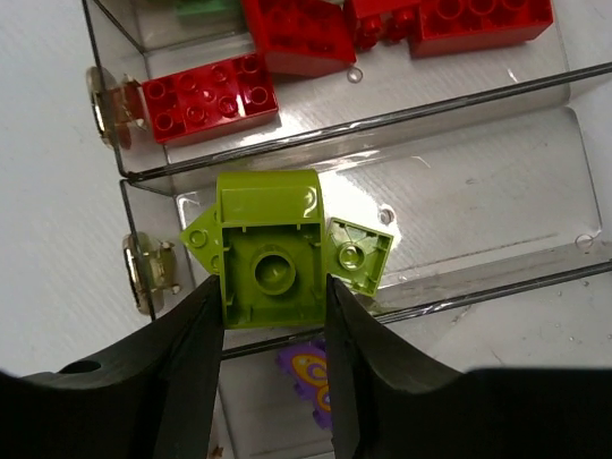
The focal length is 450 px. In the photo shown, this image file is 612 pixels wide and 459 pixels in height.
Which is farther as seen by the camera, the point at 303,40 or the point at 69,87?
the point at 69,87

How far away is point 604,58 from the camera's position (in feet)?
0.793

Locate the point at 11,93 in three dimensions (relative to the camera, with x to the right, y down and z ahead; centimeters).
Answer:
(-16.4, -7.6, 24.2)

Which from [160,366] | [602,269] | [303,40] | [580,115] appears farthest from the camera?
[580,115]

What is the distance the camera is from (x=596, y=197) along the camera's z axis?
0.239 meters

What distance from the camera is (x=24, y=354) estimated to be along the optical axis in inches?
9.42

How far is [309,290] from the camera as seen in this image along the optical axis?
14.1 cm

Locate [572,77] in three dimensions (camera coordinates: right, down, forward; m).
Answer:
(0.108, -0.061, 0.182)

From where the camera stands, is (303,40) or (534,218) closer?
(303,40)

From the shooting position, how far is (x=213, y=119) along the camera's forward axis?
0.219 metres

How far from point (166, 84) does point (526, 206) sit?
0.199 m

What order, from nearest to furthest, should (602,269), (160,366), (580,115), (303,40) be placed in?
(160,366) < (602,269) < (303,40) < (580,115)

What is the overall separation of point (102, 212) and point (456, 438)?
0.240 metres

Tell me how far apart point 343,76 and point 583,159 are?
0.447 ft

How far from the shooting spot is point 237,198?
0.135 meters

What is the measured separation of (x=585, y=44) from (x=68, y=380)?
11.20 inches

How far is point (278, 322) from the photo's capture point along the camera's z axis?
0.137 metres

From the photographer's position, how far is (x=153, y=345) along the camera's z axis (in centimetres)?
8.6

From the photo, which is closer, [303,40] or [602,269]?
[602,269]

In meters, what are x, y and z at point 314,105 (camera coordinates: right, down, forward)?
(0.004, -0.067, 0.241)

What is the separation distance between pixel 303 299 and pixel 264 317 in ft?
0.044

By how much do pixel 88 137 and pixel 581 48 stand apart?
0.272 meters

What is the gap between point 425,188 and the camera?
241mm
